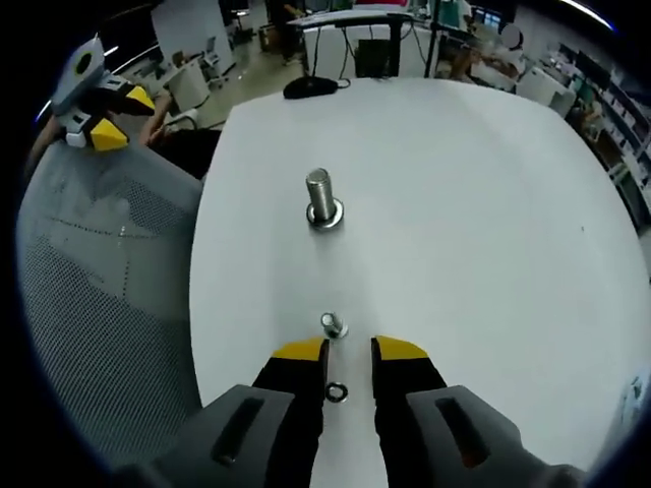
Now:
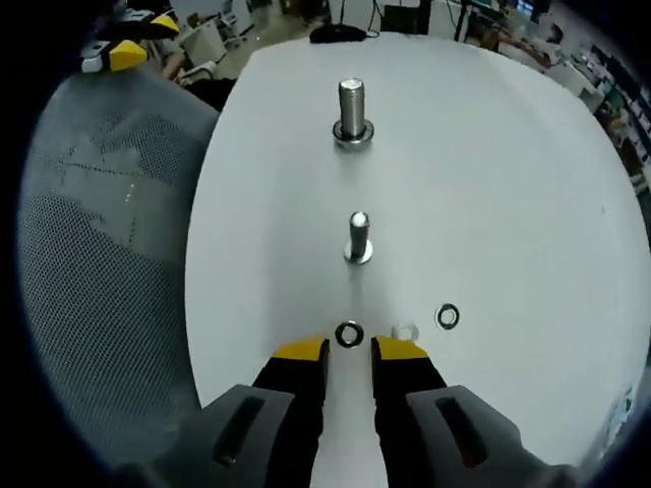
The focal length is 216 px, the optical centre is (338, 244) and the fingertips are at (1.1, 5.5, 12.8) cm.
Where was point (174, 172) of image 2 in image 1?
[167, 243]
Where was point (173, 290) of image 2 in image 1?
[173, 342]
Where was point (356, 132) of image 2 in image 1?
[327, 216]
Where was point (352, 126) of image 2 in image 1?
[323, 212]
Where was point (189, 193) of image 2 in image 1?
[183, 262]
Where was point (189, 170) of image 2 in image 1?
[181, 240]
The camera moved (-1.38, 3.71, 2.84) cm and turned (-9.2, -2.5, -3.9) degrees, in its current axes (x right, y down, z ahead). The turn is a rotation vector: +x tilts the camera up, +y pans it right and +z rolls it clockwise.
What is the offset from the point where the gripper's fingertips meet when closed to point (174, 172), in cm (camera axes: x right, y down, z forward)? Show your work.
In image 1: (167, 243)
Lens distortion: too large to triangulate
Depth by eye: about 19.3 cm
Right of the camera: about -19.9 cm
Down from the camera: about -8.8 cm
Offset = (right, down, depth) - fingertips = (-19.9, -8.8, 19.3) - (1.1, 5.5, 12.8) = (-21.0, -14.3, 6.5) cm
Would closing now pinch that exact spot? no
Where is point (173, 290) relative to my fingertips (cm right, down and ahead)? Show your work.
In image 1: (173, 342)
Lens distortion: too large to triangulate
Depth by eye: about 18.0 cm
Right of the camera: about -18.1 cm
Down from the camera: about 5.0 cm
Offset = (right, down, depth) - fingertips = (-18.1, 5.0, 18.0) - (1.1, 5.5, 12.8) = (-19.2, -0.5, 5.2) cm
Would closing now pinch that exact spot? no
